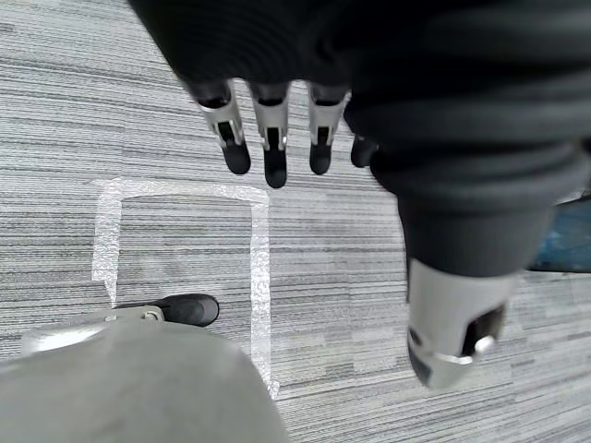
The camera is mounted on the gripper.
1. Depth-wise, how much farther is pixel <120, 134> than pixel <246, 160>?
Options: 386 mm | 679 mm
386 mm
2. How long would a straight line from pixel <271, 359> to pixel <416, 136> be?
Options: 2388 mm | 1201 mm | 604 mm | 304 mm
604 mm
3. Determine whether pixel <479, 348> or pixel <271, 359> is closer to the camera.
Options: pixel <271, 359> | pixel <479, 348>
pixel <479, 348>
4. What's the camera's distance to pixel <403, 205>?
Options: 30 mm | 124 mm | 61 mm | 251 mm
61 mm
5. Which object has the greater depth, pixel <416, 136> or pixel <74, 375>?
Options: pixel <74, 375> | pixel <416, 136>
pixel <74, 375>
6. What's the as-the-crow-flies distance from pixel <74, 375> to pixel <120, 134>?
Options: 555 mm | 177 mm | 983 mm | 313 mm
555 mm
